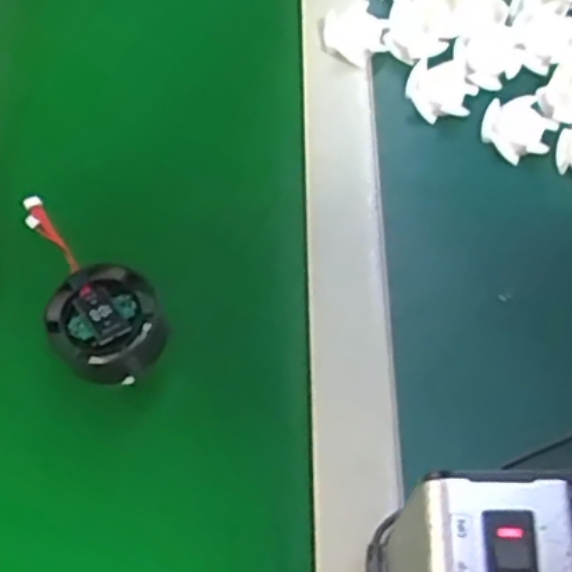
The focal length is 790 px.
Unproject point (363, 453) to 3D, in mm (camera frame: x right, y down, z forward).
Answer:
(41, 87, 412)

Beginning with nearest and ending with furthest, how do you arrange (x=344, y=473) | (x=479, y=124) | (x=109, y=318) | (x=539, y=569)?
(x=539, y=569) < (x=109, y=318) < (x=344, y=473) < (x=479, y=124)

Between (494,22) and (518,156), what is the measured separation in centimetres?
9.5

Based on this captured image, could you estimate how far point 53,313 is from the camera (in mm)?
384

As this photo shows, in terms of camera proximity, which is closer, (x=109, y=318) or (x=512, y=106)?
(x=109, y=318)

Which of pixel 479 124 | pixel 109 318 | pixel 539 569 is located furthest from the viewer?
pixel 479 124

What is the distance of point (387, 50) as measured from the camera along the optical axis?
0.484 metres

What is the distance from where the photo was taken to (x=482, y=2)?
488mm

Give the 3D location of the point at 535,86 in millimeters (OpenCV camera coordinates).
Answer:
(149, -119, 463)

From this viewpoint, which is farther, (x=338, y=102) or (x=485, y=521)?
(x=338, y=102)

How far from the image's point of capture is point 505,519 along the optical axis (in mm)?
220

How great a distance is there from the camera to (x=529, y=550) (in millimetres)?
216

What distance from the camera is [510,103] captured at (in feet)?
1.485

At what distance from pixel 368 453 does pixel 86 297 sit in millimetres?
160

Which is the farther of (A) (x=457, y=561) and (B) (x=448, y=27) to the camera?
(B) (x=448, y=27)

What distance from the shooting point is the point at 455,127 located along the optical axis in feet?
1.527

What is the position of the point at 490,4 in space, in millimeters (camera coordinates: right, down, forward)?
(129, -177, 489)

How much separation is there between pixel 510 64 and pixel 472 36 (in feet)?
0.093

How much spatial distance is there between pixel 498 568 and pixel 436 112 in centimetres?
30.8

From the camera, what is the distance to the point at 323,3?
502 mm

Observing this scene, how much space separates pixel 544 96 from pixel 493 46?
0.045 metres

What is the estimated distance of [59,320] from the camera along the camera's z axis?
38.2cm
